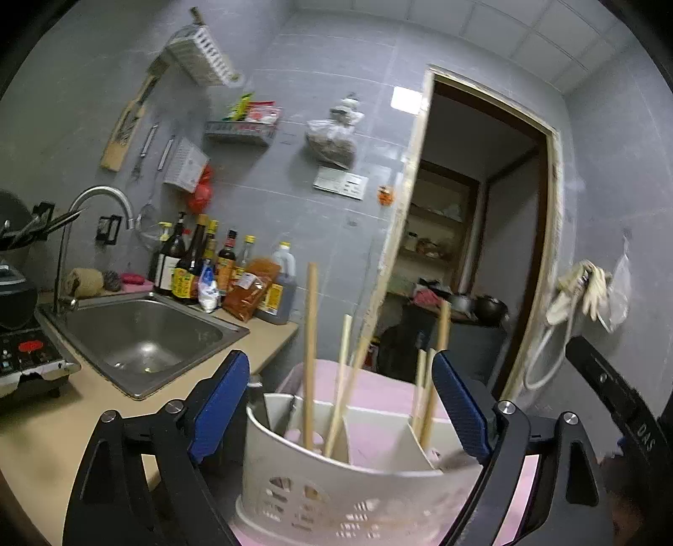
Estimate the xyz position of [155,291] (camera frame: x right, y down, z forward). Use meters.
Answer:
(-0.559, 0.024, 0.649)

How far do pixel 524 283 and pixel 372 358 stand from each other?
1.167 m

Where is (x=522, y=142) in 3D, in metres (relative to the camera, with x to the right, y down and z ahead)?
(1.309, -1.004, 1.277)

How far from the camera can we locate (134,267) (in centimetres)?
62.5

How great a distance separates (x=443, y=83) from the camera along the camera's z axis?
854 mm

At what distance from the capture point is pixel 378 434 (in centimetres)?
18.7

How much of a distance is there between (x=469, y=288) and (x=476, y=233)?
0.477 m

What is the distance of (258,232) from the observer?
85.5 cm

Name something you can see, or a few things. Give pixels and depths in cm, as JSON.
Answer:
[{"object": "holder", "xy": [337, 483], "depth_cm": 11.2}]

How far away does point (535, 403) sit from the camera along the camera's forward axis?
0.791 metres

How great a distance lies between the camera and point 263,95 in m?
0.833

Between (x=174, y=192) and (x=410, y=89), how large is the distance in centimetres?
99.4

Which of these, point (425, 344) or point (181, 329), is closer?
point (181, 329)

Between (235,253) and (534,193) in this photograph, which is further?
(534,193)

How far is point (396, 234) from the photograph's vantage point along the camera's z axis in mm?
867

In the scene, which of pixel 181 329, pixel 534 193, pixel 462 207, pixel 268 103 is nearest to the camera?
pixel 181 329

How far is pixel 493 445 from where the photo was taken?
0.060 meters

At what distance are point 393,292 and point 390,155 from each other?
1392mm
